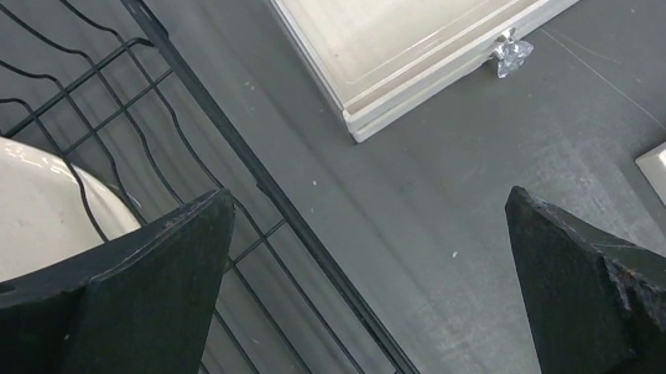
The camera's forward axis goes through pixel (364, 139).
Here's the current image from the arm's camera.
from the fingertips to the crystal knob, what's the x, y, z offset in mm? axes are x right, y down, z forward. (88, -71, 145)
